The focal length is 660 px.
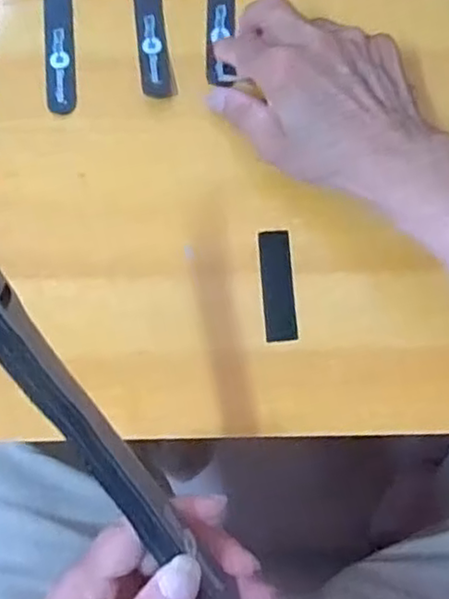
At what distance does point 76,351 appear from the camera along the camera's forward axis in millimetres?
399

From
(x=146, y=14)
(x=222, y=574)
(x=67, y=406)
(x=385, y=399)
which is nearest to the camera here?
(x=67, y=406)

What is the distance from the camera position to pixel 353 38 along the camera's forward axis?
0.36 metres

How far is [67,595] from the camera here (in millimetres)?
294

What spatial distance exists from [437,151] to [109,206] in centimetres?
20.5

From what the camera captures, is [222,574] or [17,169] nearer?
[222,574]

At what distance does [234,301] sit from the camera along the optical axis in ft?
1.34

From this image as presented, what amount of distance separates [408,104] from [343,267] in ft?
0.35

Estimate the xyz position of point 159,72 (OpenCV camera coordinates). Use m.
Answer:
(-0.044, -0.154, 0.432)

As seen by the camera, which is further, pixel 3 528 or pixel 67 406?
pixel 3 528

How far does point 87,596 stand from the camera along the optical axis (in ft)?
0.97

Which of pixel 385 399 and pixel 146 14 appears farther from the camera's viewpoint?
pixel 146 14

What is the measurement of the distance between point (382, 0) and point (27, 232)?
29.7cm

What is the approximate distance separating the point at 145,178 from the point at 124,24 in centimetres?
11.4

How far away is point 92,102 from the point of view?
43.6 centimetres

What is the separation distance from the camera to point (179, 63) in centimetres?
43.7

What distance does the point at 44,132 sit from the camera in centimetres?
42.9

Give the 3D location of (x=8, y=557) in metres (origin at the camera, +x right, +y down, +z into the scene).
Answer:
(-0.134, 0.158, 0.414)

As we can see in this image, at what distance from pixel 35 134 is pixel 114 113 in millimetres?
54

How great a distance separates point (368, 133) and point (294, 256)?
9.4cm

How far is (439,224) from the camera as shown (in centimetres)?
34.2

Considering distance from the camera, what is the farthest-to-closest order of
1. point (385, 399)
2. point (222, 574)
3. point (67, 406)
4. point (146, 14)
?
point (146, 14) → point (385, 399) → point (222, 574) → point (67, 406)

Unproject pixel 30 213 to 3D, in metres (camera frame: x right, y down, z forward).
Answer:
(-0.125, -0.057, 0.418)
